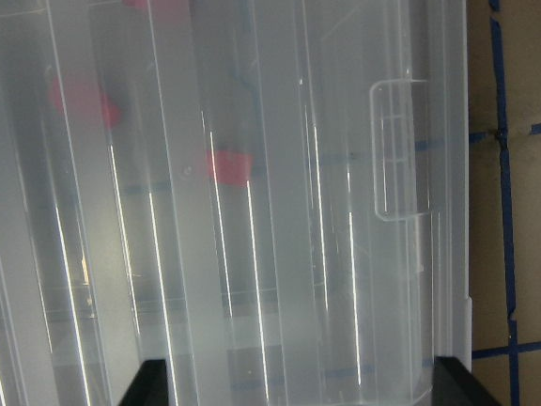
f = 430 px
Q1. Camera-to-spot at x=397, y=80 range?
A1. 10.6 inches

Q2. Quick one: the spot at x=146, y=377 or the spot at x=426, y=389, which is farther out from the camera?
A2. The spot at x=426, y=389

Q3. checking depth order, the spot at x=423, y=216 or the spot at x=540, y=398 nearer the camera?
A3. The spot at x=423, y=216

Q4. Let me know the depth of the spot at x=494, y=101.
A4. 17.3 inches

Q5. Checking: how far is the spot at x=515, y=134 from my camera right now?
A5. 17.5 inches

